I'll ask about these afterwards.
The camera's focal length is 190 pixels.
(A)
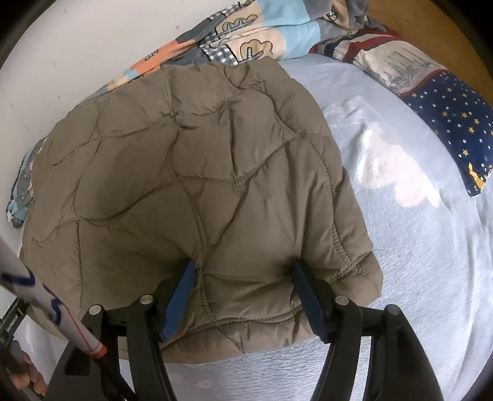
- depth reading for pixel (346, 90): 11 inches
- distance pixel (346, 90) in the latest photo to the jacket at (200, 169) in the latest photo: 14 inches
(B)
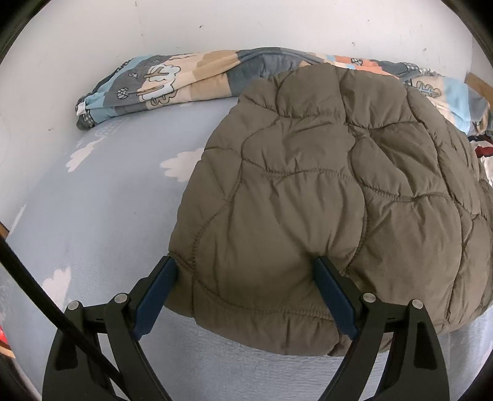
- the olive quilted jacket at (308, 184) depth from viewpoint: 5 inches
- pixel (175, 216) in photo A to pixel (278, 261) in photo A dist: 3 inches
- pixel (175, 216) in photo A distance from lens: 5 inches
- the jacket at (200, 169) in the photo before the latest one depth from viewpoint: 5 inches
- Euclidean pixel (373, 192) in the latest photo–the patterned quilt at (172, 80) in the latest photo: 21 inches
